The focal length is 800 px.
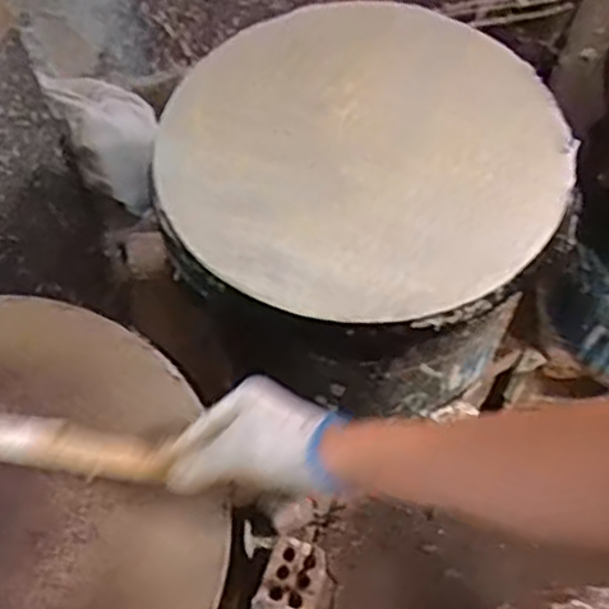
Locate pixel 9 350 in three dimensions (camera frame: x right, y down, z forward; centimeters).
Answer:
(-22.5, 3.6, 60.9)

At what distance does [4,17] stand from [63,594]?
0.618 metres

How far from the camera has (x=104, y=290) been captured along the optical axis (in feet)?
3.690

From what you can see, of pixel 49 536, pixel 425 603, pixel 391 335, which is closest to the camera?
pixel 49 536

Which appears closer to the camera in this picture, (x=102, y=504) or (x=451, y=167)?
(x=102, y=504)

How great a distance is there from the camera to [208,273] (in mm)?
663

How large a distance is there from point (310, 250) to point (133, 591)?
0.296 m

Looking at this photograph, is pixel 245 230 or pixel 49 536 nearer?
pixel 49 536

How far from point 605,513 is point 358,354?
0.300 m

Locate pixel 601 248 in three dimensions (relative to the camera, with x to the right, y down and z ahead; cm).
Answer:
(31.2, -5.8, 84.5)

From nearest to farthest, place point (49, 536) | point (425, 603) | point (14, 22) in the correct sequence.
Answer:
1. point (49, 536)
2. point (14, 22)
3. point (425, 603)

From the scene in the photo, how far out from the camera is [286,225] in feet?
2.195

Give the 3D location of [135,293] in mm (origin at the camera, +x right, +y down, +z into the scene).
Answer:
(-252, -16, 1198)

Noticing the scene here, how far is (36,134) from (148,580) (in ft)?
1.971

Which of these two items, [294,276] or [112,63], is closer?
[294,276]

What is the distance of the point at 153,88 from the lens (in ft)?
3.359

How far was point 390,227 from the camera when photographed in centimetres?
66.9

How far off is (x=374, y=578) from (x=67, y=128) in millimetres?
758

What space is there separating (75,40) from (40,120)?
0.103 m

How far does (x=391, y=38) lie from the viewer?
72.9 cm

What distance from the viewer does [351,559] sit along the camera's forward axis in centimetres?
117.1

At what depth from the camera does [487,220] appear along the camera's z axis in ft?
2.213

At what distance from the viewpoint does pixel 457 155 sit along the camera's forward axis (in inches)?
27.48
